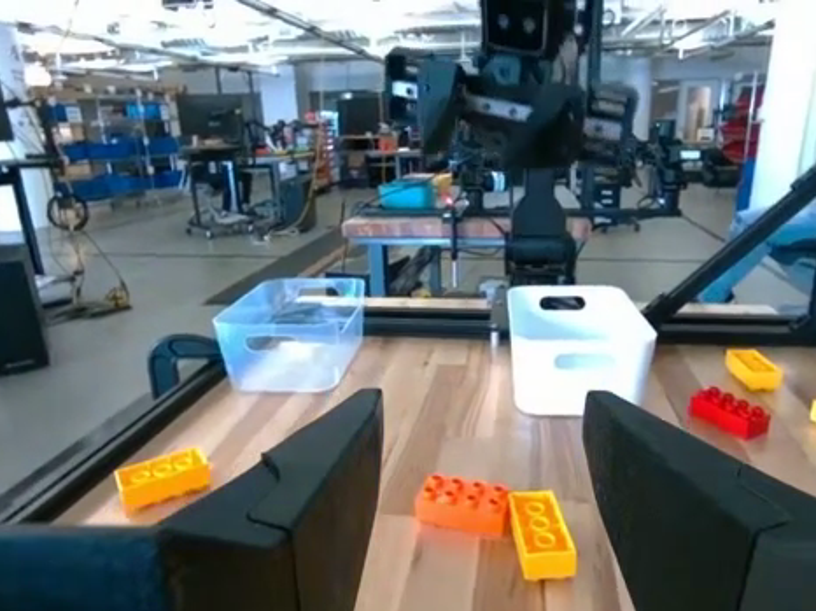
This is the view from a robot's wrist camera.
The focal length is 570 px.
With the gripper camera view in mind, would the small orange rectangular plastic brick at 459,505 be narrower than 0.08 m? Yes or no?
yes
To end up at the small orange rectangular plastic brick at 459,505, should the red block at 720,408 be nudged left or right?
left
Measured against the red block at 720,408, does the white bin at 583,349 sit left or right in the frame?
left
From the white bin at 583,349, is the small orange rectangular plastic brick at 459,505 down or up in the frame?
down
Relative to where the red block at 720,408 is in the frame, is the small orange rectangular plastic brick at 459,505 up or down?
down
